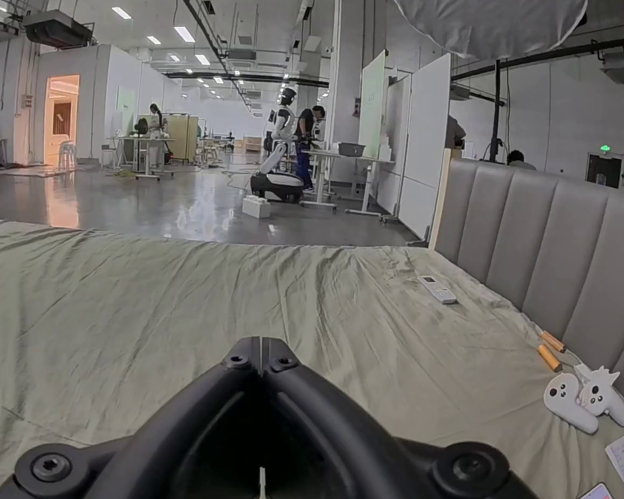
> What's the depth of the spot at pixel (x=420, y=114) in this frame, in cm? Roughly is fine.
291
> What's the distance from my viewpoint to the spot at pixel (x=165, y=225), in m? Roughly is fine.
2.73
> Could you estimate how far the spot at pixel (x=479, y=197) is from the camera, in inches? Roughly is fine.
34
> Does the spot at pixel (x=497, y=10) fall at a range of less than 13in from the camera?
No
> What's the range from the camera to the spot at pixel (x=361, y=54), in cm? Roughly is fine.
522
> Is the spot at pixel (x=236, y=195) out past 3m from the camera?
Yes
